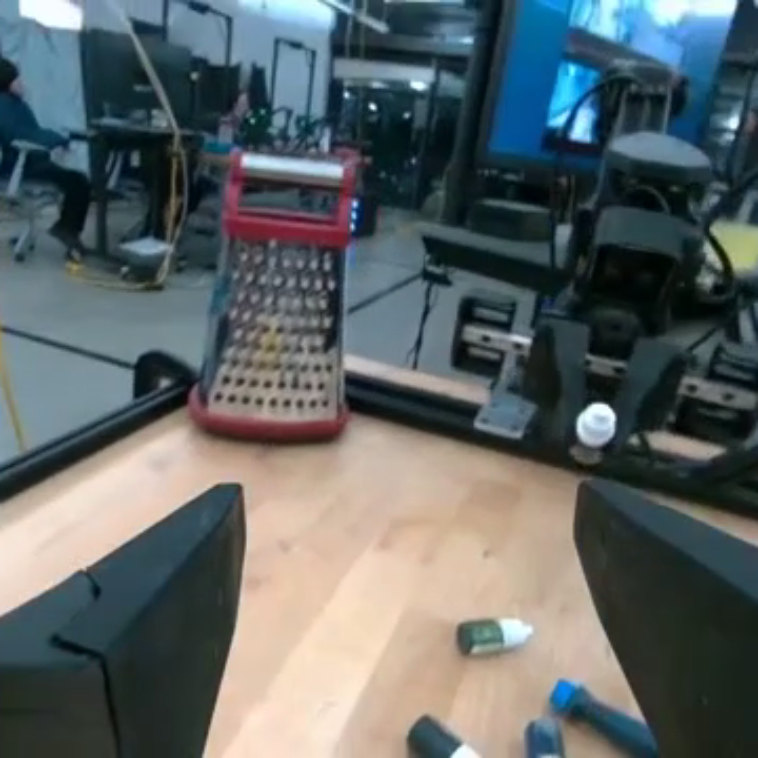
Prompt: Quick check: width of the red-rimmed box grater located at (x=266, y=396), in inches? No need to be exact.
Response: approx. 5 in

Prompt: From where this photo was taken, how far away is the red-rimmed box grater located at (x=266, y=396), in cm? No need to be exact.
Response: approx. 63 cm

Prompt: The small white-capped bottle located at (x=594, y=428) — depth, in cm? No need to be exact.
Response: approx. 33 cm

